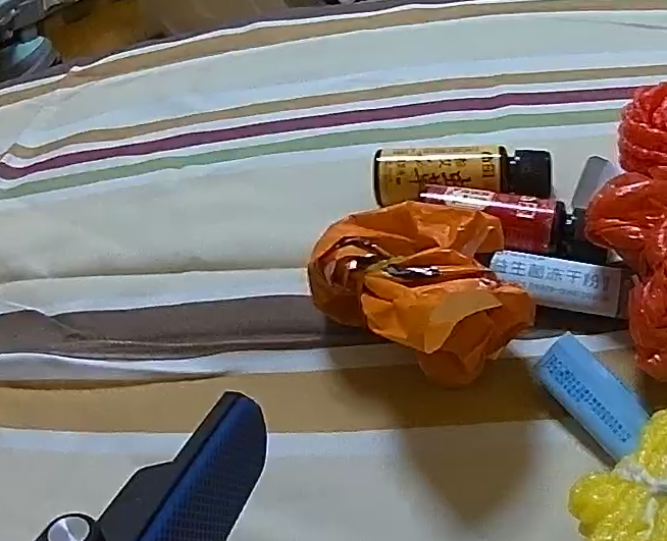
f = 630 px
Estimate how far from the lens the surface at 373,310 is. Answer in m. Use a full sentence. The surface at 373,310 is at a depth of 0.17 meters.
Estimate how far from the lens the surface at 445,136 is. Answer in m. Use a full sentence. The surface at 445,136 is at a depth of 0.29 meters.
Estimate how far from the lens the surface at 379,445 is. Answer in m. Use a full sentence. The surface at 379,445 is at a depth of 0.19 meters.
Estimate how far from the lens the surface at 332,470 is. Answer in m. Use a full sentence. The surface at 332,470 is at a depth of 0.19 meters.
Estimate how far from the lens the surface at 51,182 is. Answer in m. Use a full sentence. The surface at 51,182 is at a depth of 0.33 meters.
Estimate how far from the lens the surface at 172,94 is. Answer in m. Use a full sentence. The surface at 172,94 is at a depth of 0.37 meters.
